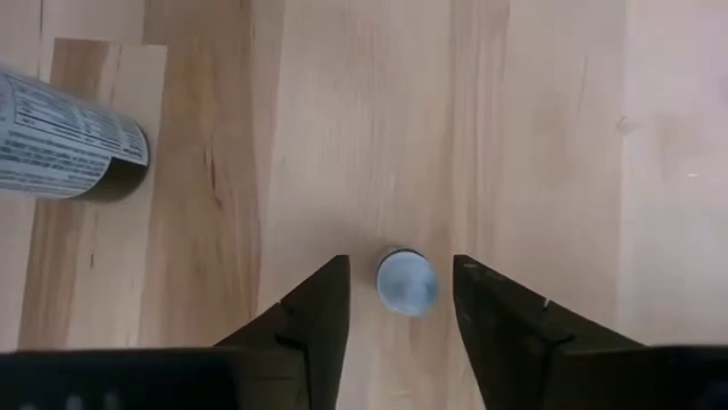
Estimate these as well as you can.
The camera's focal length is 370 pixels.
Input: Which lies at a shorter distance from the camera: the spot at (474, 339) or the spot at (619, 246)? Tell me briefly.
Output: The spot at (474, 339) sits closer.
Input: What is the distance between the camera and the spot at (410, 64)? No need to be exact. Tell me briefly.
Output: Roughly 141 mm.
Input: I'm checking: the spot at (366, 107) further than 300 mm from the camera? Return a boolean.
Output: false
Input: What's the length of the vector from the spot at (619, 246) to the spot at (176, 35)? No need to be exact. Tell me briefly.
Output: About 188 mm.
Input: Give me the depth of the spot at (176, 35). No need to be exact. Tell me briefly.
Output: I'd estimate 141 mm.
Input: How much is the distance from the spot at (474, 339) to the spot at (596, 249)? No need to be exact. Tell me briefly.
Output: It comes to 80 mm.
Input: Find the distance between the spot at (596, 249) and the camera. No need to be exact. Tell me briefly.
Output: Maybe 137 mm.
